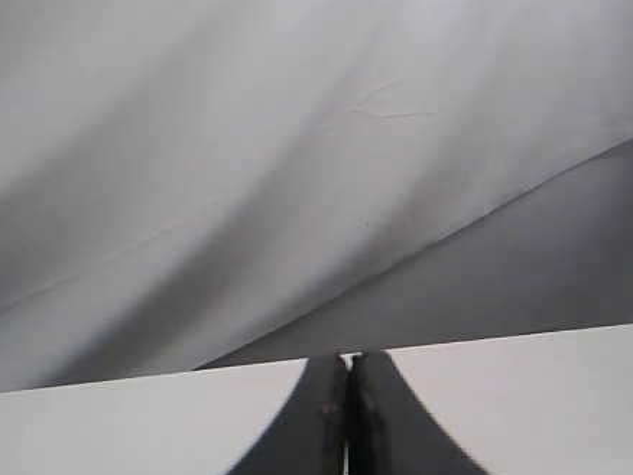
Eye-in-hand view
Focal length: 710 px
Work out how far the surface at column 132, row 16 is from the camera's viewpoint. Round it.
79 cm.
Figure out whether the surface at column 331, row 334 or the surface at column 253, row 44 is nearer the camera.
The surface at column 253, row 44.
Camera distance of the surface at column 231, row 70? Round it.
83 cm.
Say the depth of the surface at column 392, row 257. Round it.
97 cm.
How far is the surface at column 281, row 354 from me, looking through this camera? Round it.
98 cm.
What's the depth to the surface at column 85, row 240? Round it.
86 cm.
